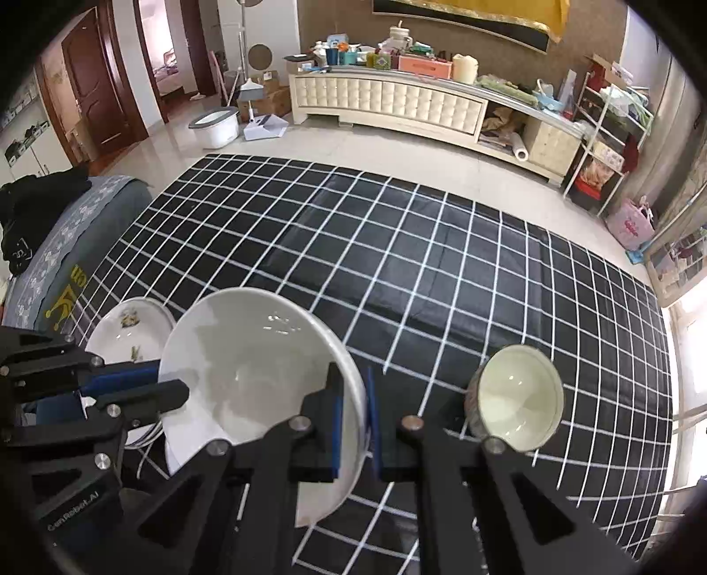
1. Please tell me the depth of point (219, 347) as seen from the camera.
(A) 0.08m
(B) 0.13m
(B) 0.13m
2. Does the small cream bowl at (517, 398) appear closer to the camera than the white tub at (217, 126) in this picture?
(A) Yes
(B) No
(A) Yes
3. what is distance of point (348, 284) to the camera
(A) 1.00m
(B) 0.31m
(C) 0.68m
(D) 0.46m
(B) 0.31m
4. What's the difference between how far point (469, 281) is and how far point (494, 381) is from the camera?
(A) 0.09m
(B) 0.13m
(A) 0.09m
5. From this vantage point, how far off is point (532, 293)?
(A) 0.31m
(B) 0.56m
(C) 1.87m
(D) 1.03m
(A) 0.31m
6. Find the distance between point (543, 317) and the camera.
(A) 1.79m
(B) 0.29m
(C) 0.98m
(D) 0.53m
(B) 0.29m
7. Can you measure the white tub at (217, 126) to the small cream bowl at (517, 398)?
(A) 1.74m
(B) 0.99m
(A) 1.74m
